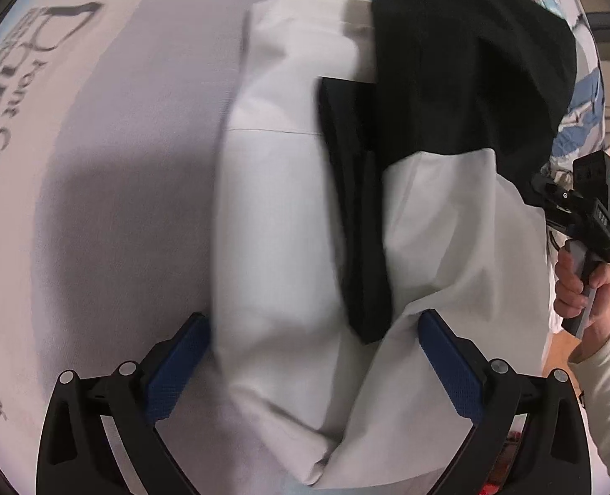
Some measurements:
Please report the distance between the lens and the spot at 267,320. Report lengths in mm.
Roughly 115 mm.
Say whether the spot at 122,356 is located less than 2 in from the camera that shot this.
no
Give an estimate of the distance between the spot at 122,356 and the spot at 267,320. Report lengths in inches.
That's roughly 3.1 in.
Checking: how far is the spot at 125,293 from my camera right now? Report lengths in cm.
Maybe 9.8 cm.
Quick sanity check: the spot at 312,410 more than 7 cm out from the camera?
yes
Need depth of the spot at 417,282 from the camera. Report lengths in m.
0.121 m.
